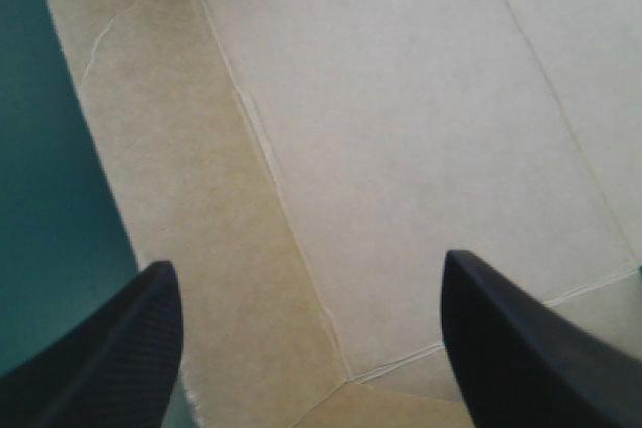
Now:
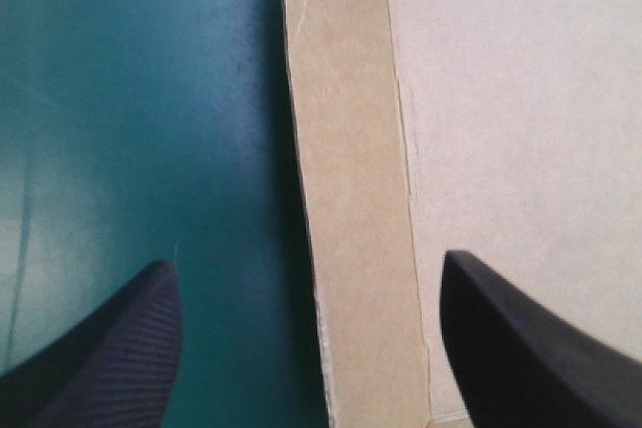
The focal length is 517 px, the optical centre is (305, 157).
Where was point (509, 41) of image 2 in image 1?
[326, 32]
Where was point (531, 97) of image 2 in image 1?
[359, 71]
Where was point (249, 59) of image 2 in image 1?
hidden
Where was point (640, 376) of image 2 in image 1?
on the gripper
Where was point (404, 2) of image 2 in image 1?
[228, 30]
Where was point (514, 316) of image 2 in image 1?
on the gripper
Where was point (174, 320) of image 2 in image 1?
on the gripper
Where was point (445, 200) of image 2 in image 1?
[307, 180]
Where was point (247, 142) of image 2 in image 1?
hidden
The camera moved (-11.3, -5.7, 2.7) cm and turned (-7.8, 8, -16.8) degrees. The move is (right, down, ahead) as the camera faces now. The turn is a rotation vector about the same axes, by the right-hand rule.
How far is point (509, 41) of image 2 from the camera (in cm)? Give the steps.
Same point in image 1: (326, 32)
Lens distortion: small
Corrected for the turn = (326, 32) rotated by (7.8, -8, 16.8) degrees = (301, -43)
Parallax in x = 301 - 509 = -208 px
Pixels from centre = 301 - 305 = -4 px
Depth = (focal length * move right - pixels from centre * move ahead) / parallax = (517 * (-11.3) - (-4) * 2.7) / (-208) = (-5842.1 - (-10.8)) / (-208) = -5831.3 / (-208) = 28.0 cm
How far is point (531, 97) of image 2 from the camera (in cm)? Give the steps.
Same point in image 1: (359, 71)
Lens distortion: small
Corrected for the turn = (359, 71) rotated by (7.8, -8, 16.8) degrees = (322, 8)
Parallax in x = 322 - 531 = -209 px
Pixels from centre = 322 - 305 = 17 px
Depth = (focal length * move right - pixels from centre * move ahead) / parallax = (517 * (-11.3) - 17 * 2.7) / (-209) = (-5842.1 - 45.9) / (-209) = -5888 / (-209) = 28.2 cm
